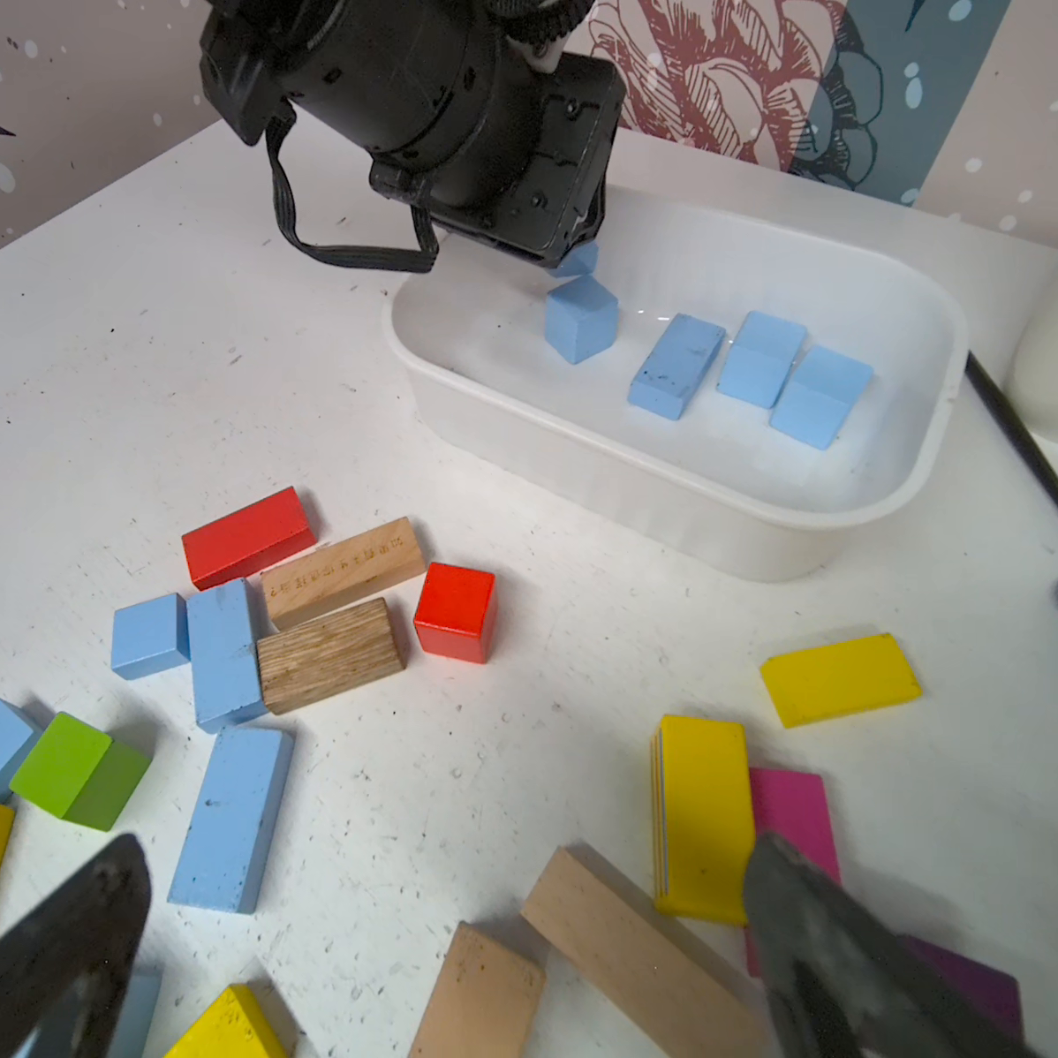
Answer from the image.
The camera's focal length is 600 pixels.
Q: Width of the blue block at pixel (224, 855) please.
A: Approx. 3.2 cm.
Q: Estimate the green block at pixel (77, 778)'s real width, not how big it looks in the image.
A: Approx. 4.0 cm.
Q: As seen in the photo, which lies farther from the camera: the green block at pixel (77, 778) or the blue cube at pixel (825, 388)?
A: The blue cube.
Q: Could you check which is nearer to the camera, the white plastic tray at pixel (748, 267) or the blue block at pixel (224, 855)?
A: The blue block.
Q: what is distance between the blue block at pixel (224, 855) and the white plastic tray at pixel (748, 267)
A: Approx. 35.3 cm.
